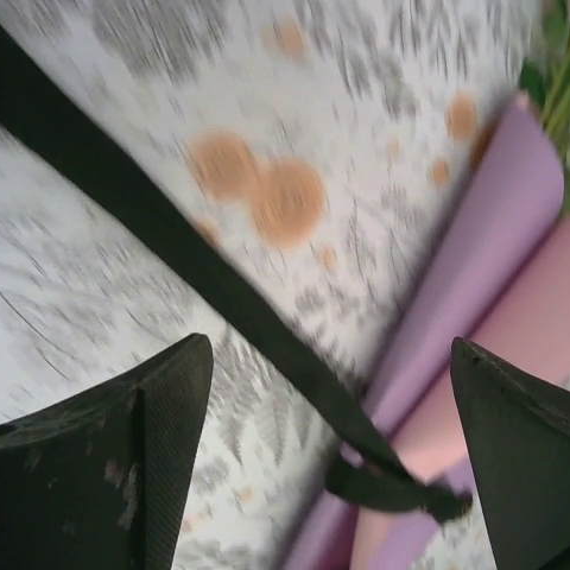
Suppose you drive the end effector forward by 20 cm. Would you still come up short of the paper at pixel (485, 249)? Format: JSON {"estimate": false}
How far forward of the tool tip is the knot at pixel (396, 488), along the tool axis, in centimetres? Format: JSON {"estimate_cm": 1.2}
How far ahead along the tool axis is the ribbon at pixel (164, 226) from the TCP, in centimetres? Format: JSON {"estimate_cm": 7.4}
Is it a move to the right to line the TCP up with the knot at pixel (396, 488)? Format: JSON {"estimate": true}
